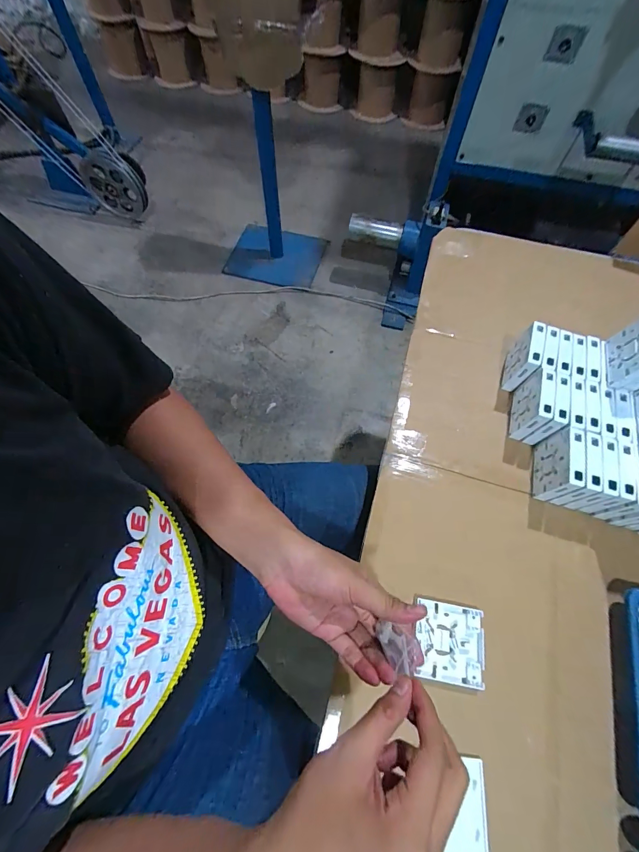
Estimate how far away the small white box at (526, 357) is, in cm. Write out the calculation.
Edge pixels: (546, 326), (500, 388)
True size ≈ 13.1 cm
Size in pixels = sqrt((546 - 500)^2 + (388 - 326)^2) = 77 px
Focal length ≈ 350 px
Distance = focal length * true size / size in pixels = 350 * 13.1 / 77 = 59.5 cm
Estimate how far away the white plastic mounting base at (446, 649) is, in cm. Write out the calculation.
Edge pixels: (450, 602), (450, 685)
True size ≈ 10.9 cm
Size in pixels = 685 - 602 = 83 px
Distance = focal length * true size / size in pixels = 350 * 10.9 / 83 = 46.0 cm
